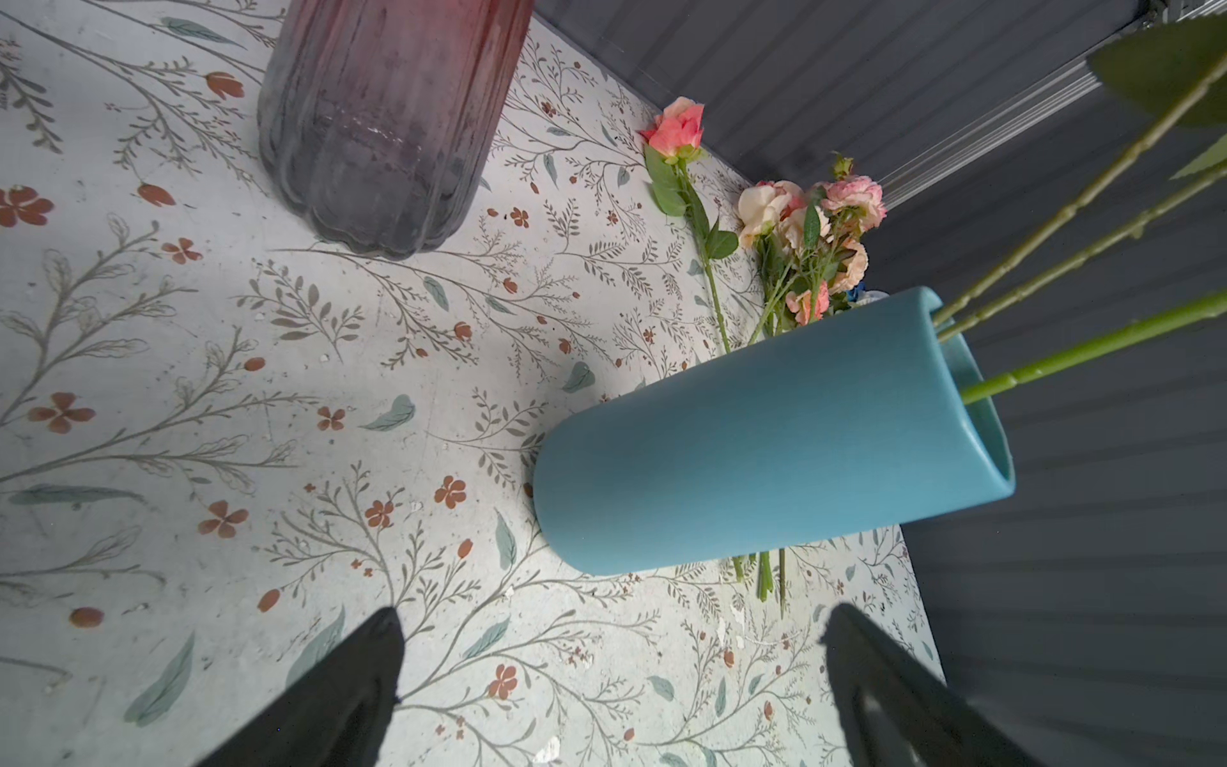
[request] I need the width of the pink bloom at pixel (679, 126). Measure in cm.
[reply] Probably around 6.3cm.
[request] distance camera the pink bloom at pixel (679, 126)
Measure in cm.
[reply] It's 46.3cm away.
